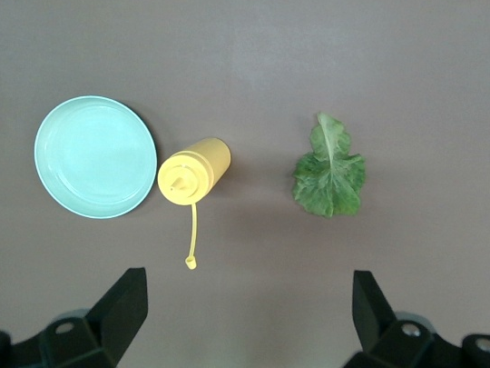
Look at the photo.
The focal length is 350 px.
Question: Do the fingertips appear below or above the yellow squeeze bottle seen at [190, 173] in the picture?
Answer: Below

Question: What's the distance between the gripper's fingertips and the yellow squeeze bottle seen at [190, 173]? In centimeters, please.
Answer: 25.8 centimeters

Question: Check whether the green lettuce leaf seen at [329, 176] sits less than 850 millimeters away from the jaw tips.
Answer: Yes

